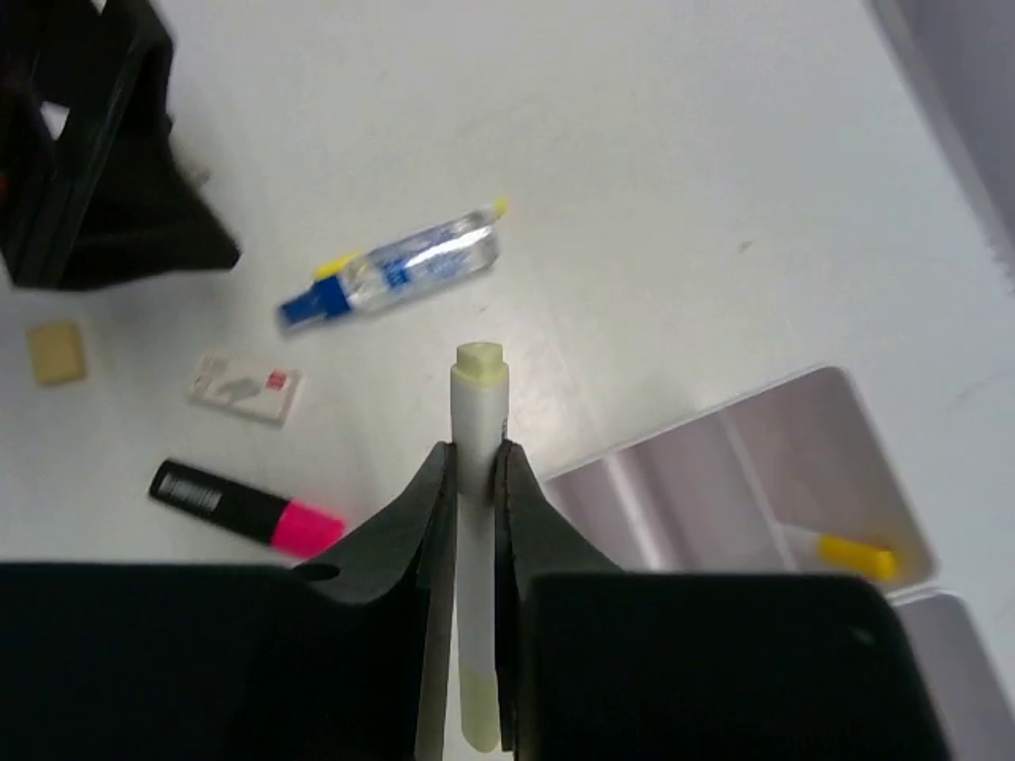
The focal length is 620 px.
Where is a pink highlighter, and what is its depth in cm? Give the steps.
Position in the image: (283, 523)
Edge pixels: (238, 533), (255, 489)
Size in pixels = √((255 - 238)² + (533 - 489)²) = 47 px
Real size ≈ 2.5 cm
Distance from the camera = focal length · real size / size in pixels = 620 · 2.5 / 47 = 33.0 cm
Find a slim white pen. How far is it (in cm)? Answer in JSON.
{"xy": [481, 371], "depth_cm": 14.3}
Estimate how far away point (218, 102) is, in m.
0.384
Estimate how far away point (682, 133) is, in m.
0.414
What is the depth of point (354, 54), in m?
0.399
